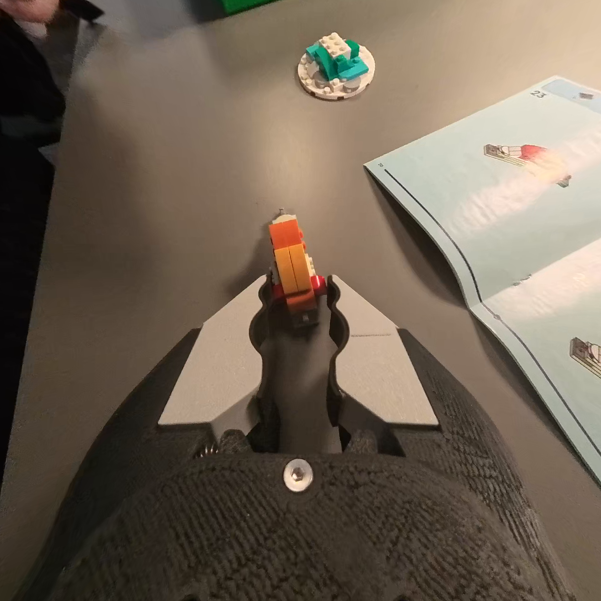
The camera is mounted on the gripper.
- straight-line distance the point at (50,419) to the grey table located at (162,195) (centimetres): 16.0
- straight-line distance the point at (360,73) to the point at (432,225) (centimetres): 14.6
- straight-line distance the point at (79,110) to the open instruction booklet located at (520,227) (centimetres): 35.2
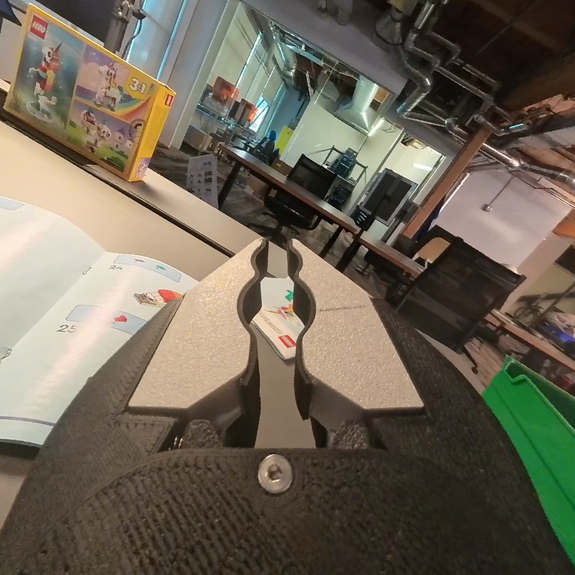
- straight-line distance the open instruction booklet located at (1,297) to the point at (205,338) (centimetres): 15.2
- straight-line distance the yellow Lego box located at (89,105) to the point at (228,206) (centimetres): 337.2
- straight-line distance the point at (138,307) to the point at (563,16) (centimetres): 469.4
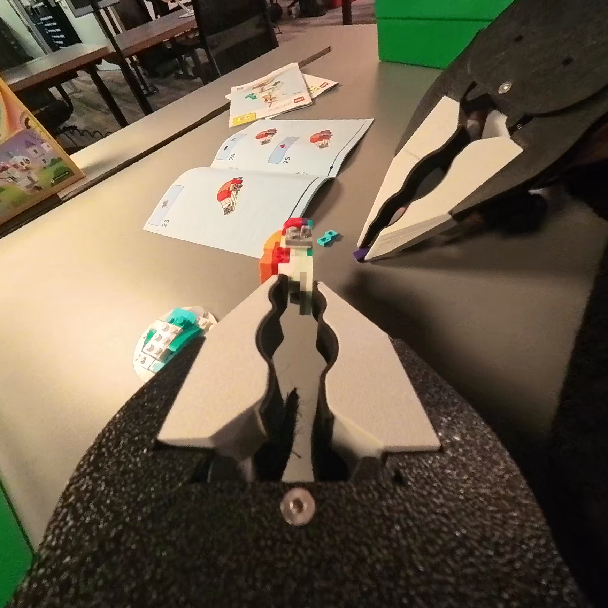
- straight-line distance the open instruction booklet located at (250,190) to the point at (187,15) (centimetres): 254.0
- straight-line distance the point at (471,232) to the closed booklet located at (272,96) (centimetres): 41.0
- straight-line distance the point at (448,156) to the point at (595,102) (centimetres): 6.4
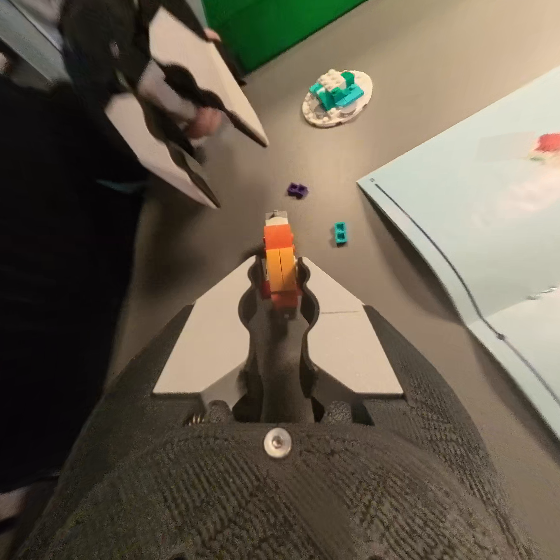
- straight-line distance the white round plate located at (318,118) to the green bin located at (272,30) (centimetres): 13.7
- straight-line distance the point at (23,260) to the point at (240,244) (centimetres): 15.9
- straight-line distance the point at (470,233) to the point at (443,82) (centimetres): 14.5
